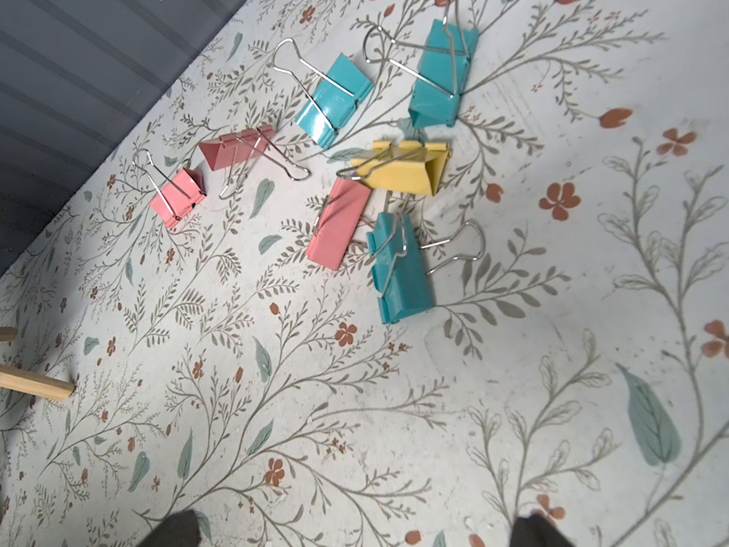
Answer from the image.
Suppose the yellow binder clip at (403, 168) and the pink clip at (238, 147) swapped positions. From the camera's view, which side of the pink clip at (238, 147) would the yellow binder clip at (403, 168) sit on, right or left? left
Horizontally speaking, is the pink clip at (238, 147) between the yellow binder clip at (403, 168) and the right edge of the image? no
